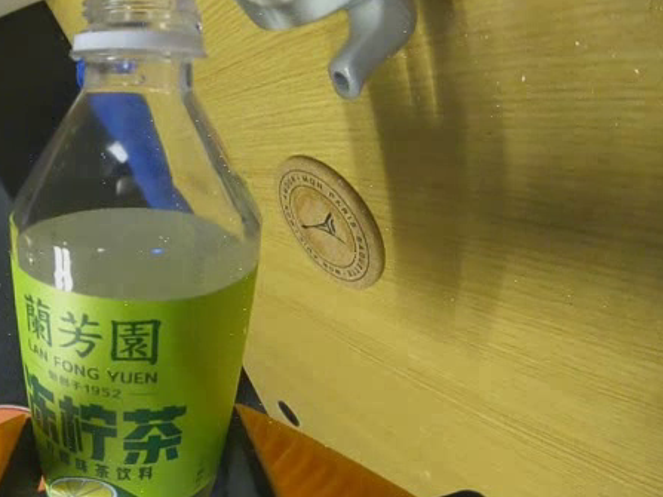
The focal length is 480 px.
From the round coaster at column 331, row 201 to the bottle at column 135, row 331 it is 0.225 metres.
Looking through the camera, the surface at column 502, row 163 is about 0.188 metres away.
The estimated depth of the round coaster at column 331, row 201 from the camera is 0.300 metres.
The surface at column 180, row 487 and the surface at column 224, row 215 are 0.083 metres apart.
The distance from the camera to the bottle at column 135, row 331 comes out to 0.084 metres.
